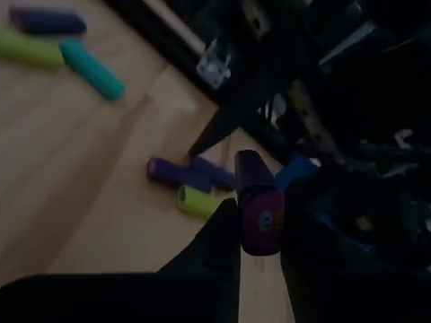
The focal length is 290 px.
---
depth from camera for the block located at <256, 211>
Approx. 9.1 cm

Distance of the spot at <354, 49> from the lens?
Approx. 16.0 cm

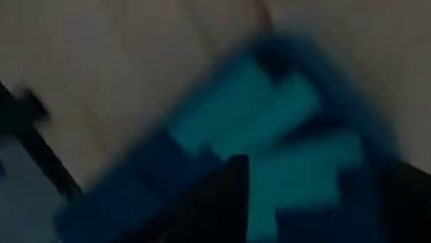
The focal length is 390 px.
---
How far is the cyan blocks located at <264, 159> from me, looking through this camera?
Approx. 22.5 cm

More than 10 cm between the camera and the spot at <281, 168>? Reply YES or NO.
YES

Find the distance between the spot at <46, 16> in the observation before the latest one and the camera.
Approx. 31.6 cm

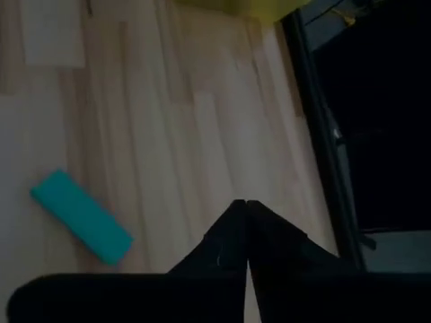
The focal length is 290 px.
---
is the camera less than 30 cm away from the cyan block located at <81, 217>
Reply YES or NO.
YES

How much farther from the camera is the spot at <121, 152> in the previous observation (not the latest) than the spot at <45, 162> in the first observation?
5.9 cm

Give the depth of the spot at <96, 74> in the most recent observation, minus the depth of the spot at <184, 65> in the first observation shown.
-23.4 cm

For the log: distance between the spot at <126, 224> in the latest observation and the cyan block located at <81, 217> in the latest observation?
Approx. 3.7 cm

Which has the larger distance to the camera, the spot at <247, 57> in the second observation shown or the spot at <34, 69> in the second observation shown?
The spot at <34, 69> in the second observation shown

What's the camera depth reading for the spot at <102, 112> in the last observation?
Approx. 24.0 cm

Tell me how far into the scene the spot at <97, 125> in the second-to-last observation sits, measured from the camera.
Approx. 29.0 cm

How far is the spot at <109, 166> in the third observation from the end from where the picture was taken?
Approx. 27.8 cm

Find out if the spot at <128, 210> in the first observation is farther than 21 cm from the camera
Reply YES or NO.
YES

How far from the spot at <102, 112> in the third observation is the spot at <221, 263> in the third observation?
Approx. 21.2 cm

